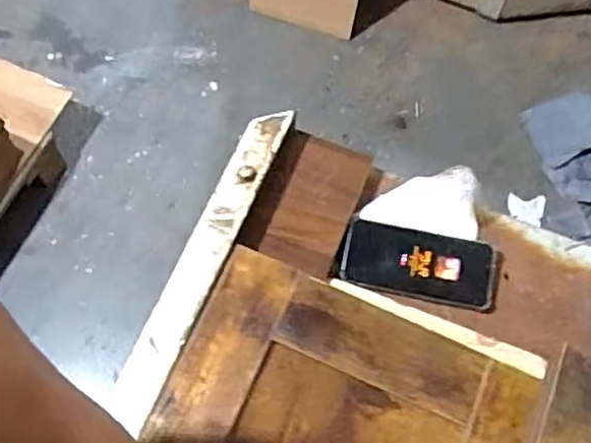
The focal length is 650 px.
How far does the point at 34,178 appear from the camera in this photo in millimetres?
1552

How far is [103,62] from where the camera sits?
1.802 m

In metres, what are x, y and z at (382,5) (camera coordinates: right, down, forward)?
(0.277, -0.683, 2.091)

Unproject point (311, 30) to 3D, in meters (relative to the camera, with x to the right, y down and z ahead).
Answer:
(0.047, -0.554, 1.920)

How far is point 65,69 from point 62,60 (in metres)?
0.030

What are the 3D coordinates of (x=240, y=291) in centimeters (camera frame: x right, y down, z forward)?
(-4.7, 6.0, 55.9)

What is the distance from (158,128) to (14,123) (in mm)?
368

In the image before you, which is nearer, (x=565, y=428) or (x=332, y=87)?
(x=565, y=428)

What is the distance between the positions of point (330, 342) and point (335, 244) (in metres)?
0.187

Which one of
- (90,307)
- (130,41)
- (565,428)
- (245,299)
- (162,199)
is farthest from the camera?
(130,41)

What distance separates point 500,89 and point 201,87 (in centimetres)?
86.0

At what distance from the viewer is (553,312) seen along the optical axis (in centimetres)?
72.5

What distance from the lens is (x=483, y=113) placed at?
74.11 inches

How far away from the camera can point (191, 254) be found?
0.723 metres

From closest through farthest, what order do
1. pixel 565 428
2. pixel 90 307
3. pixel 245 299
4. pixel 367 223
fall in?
pixel 565 428, pixel 245 299, pixel 367 223, pixel 90 307

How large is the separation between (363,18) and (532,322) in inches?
62.95

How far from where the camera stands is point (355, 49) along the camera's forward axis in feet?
6.319

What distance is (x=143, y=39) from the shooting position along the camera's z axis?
6.108 feet

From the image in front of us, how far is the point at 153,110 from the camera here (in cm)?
180.0

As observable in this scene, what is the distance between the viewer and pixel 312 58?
1.874 m

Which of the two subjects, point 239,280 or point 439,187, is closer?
point 239,280

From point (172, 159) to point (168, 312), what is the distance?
3.631 ft

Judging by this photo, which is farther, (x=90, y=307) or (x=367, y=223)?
(x=90, y=307)
